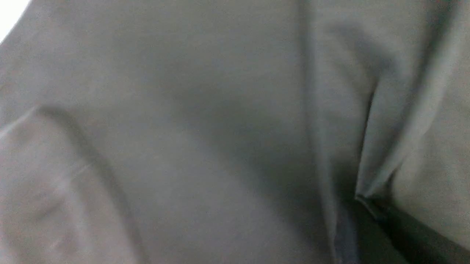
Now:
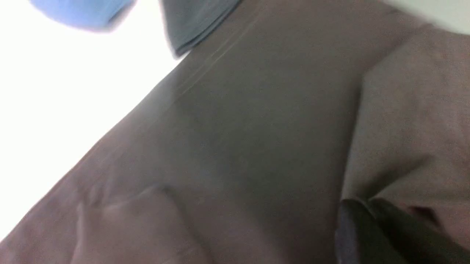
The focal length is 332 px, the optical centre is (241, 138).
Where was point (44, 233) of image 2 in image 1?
out of view
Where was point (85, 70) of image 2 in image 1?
out of view
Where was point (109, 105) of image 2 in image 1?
out of view
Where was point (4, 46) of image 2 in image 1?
out of view
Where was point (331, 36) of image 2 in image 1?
out of view
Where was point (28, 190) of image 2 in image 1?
out of view
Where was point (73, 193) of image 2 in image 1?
out of view
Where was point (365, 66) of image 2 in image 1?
out of view
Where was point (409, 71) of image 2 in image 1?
out of view
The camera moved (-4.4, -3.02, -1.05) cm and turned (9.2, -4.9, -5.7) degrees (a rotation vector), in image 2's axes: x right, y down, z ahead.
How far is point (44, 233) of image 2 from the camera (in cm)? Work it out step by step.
Match in image 1: out of view, so can't triangulate
Depth: about 27.1 cm
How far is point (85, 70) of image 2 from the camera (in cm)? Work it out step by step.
Match in image 1: out of view, so can't triangulate
Depth: about 31.6 cm
